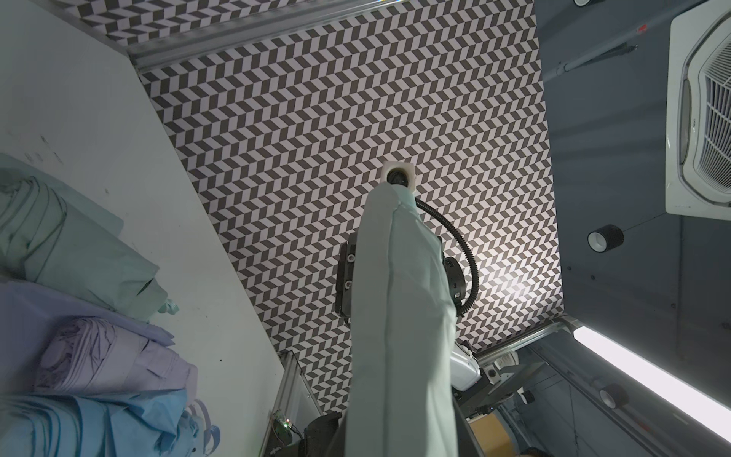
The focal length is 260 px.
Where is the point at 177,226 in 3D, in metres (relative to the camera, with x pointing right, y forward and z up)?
(-0.371, 0.458, 0.025)

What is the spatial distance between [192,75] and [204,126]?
9.3cm

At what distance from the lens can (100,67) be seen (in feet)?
1.367

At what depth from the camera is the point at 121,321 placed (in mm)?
267

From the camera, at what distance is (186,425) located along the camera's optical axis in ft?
0.881

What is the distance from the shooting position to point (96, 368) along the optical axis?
23.5 centimetres

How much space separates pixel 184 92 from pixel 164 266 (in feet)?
1.242

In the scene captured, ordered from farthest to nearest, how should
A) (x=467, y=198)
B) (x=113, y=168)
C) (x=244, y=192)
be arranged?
(x=467, y=198), (x=244, y=192), (x=113, y=168)

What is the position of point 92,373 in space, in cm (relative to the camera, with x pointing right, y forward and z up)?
(-26.5, 23.2, -11.1)

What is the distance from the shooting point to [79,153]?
330 millimetres

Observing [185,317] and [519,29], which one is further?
[519,29]

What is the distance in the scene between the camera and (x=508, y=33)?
66.4 cm

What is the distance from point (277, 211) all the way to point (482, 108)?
0.601m

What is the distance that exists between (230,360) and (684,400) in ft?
2.853

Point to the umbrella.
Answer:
(400, 316)

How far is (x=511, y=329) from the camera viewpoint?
2.915 feet

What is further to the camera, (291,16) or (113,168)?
(291,16)

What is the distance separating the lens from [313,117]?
2.022 ft
